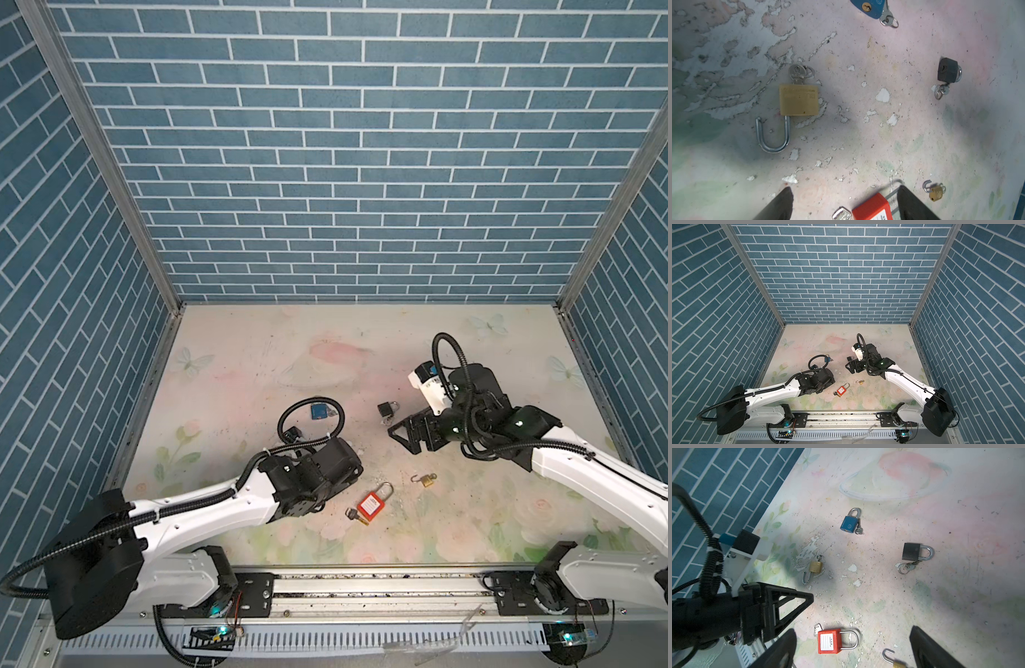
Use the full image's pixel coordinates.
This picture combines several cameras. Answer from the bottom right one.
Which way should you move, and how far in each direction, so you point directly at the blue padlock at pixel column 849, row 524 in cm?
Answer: 0.2 centimetres to the left, 3.0 centimetres up
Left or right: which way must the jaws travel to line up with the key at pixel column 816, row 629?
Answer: Left
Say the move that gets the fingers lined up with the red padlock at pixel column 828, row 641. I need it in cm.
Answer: 4.3 centimetres to the left, 15.4 centimetres down
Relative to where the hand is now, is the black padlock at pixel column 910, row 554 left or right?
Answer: Right
